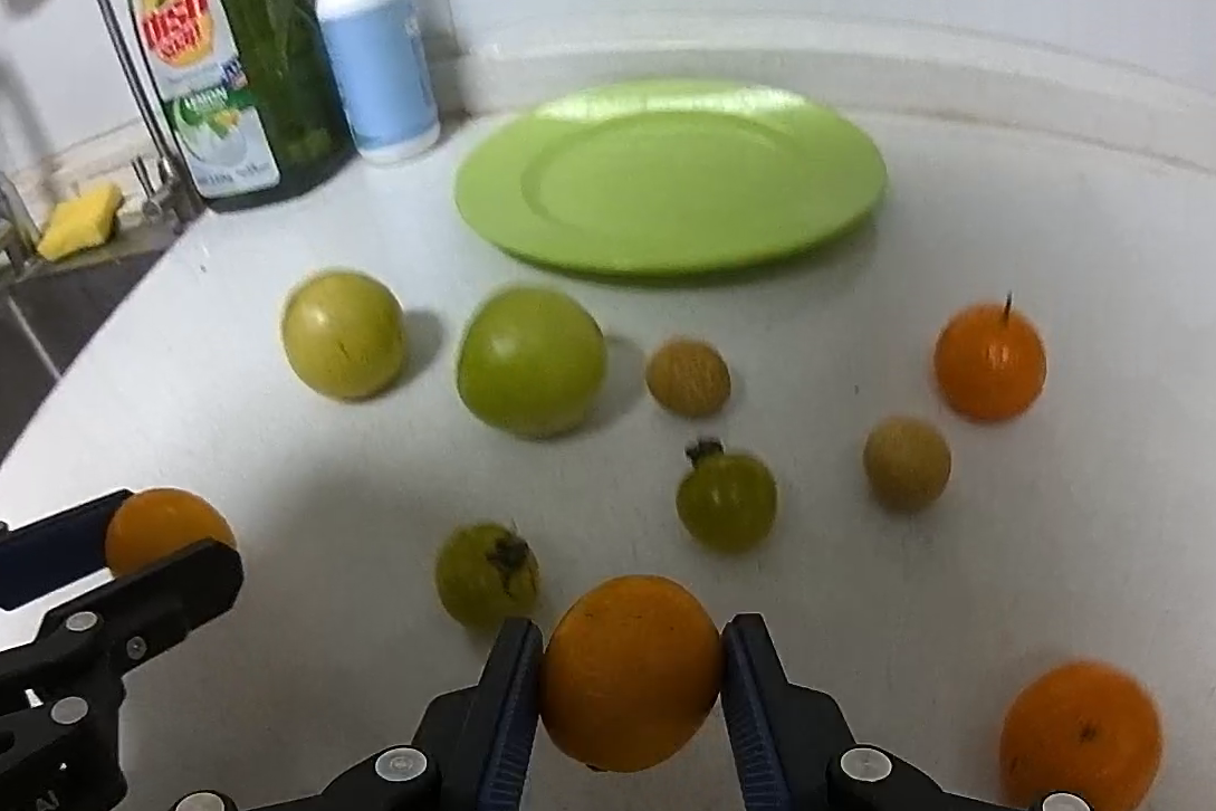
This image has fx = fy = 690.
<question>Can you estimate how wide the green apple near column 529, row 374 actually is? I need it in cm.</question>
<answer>4.7 centimetres</answer>
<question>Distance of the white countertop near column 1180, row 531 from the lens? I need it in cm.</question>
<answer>18.2 centimetres</answer>
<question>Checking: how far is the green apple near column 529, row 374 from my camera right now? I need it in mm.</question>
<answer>207 millimetres</answer>
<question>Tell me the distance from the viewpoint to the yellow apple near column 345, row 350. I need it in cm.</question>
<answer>23.2 centimetres</answer>
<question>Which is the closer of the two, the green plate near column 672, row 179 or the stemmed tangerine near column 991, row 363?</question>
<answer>the stemmed tangerine</answer>
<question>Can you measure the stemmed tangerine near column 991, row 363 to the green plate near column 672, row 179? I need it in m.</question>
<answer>0.206 metres</answer>
